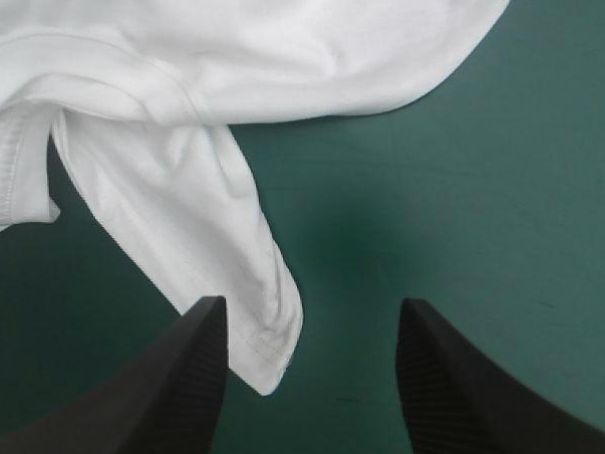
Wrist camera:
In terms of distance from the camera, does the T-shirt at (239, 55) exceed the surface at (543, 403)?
Yes

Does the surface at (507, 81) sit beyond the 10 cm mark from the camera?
Yes

